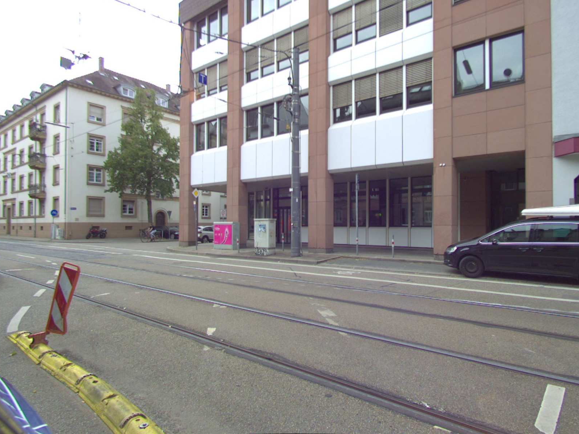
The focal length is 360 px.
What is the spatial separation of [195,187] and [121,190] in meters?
16.2

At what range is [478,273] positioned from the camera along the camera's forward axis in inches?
410

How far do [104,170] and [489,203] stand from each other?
33.2 m

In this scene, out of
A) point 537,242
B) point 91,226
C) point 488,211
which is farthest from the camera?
point 91,226

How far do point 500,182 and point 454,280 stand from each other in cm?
1215

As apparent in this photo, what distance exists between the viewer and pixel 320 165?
16986 mm

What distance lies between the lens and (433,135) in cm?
1378

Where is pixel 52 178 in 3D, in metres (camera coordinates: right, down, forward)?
(-25.01, -3.95, 38.63)

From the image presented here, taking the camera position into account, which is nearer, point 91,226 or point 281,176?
point 281,176

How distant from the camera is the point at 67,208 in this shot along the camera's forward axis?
3603 cm

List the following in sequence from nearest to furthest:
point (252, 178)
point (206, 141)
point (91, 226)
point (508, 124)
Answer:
1. point (508, 124)
2. point (252, 178)
3. point (206, 141)
4. point (91, 226)

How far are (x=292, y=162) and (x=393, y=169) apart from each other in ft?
14.4

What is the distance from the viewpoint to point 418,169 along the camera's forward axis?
1570 centimetres

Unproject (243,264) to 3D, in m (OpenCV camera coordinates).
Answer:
(-1.80, 1.83, 14.19)

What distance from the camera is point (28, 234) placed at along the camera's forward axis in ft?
143

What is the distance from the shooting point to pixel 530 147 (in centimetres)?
1161

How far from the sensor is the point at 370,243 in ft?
64.6

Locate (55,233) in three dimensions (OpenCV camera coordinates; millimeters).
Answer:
(-23818, 1587, 37233)

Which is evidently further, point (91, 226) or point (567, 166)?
point (91, 226)

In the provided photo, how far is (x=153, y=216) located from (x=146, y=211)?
3.53 ft

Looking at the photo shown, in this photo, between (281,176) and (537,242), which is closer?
(537,242)

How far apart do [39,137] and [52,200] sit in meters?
6.94

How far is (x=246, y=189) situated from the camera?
21024 millimetres
